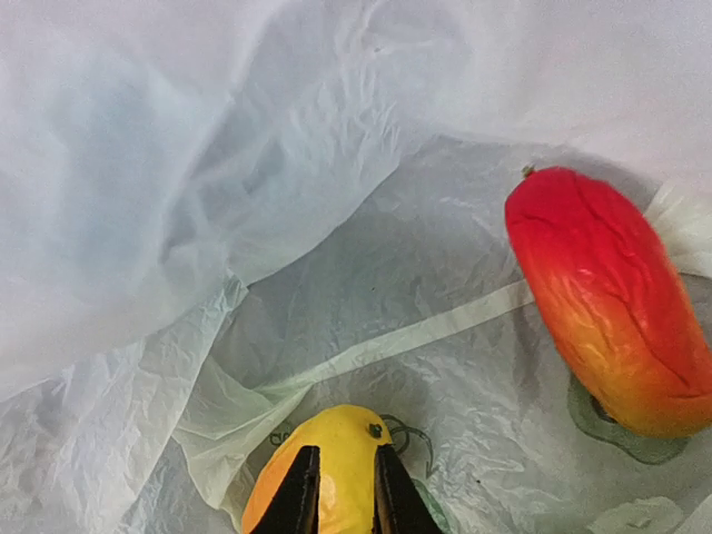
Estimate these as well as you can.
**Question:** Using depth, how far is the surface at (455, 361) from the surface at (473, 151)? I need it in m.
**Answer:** 0.108 m

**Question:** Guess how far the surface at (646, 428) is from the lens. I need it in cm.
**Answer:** 9.0 cm

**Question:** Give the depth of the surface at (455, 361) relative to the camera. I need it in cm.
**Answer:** 16.7 cm

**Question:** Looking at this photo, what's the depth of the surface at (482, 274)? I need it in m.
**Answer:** 0.170 m

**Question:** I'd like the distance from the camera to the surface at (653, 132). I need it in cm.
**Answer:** 12.9 cm

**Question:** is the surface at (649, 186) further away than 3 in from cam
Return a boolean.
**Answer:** True

